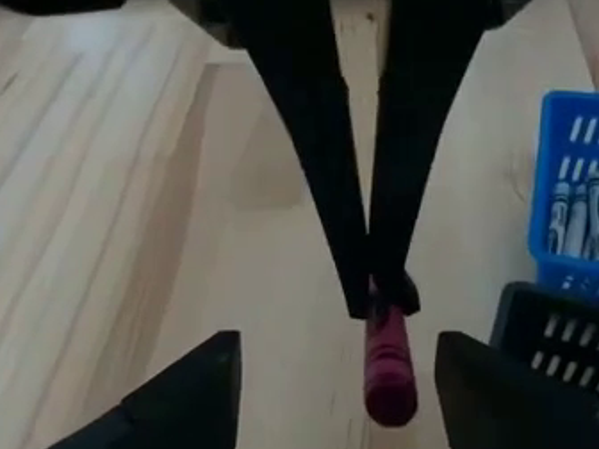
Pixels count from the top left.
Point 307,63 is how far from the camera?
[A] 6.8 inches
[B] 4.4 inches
B
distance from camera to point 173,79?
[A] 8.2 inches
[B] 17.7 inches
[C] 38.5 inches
B
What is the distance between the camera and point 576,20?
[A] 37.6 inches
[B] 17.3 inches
B
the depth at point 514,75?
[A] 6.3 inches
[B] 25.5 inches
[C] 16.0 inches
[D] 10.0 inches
C
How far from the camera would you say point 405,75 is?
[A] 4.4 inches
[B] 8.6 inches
A
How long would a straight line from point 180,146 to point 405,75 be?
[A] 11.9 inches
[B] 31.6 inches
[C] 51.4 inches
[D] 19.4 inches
A
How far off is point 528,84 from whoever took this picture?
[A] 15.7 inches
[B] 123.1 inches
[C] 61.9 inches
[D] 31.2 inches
A
